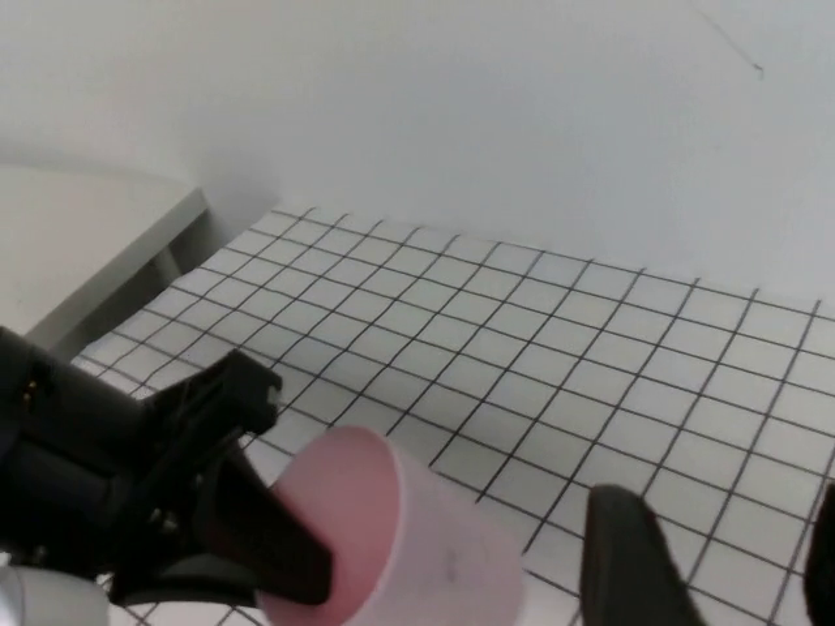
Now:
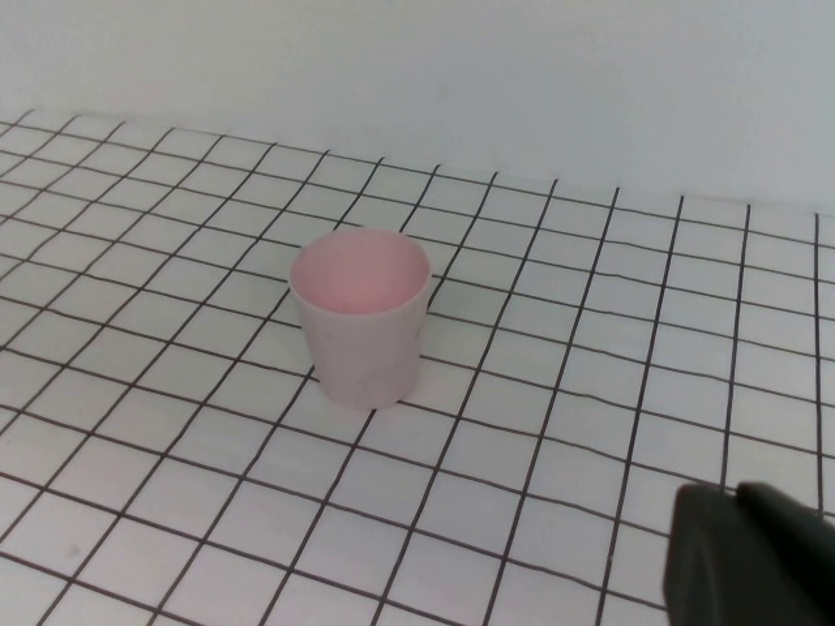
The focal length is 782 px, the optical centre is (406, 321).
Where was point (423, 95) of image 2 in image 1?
[719, 220]
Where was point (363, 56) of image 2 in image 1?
[660, 186]
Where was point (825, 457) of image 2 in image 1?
out of view
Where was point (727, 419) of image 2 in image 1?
out of view
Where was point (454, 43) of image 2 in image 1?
[756, 177]
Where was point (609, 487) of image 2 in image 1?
out of view
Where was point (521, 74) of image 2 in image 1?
[825, 206]
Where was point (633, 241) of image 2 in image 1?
out of view
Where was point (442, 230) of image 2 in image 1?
[737, 352]
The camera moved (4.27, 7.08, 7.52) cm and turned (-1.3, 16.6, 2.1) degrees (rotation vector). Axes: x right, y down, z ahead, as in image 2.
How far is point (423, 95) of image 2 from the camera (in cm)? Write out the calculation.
In image 1: (719, 220)
Lens distortion: small
With the camera's turn undone = (719, 220) rotated by (1.3, -16.6, -2.1) degrees = (474, 203)
Shift in y = 203 − 95 = 108 px
Pixels from centre = 203 − 321 = -118 px
Depth = (focal length × move down − pixels from centre × move ahead) ÷ shift = (782 × 7.08 − (-118) × 7.52) ÷ 108 = (5536.56 − (-887.36)) ÷ 108 = 6423.92 ÷ 108 = 59.5 cm
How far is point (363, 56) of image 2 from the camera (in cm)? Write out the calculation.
In image 1: (660, 186)
Lens distortion: small
With the camera's turn undone = (660, 186) rotated by (1.3, -16.6, -2.1) degrees = (420, 170)
Shift in y = 170 − 56 = 114 px
Pixels from centre = 170 − 321 = -151 px
Depth = (focal length × move down − pixels from centre × move ahead) ÷ shift = (782 × 7.08 − (-151) × 7.52) ÷ 114 = (5536.56 − (-1135.52)) ÷ 114 = 6672.08 ÷ 114 = 58.5 cm
